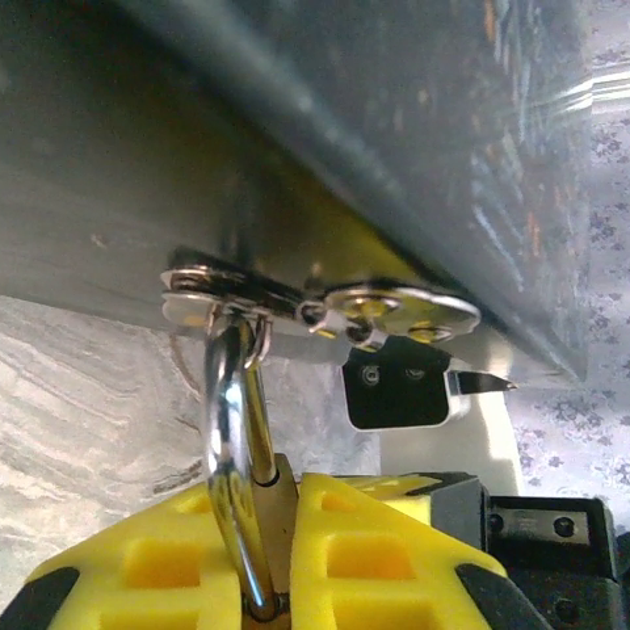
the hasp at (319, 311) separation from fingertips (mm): 45
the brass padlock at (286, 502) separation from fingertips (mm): 14
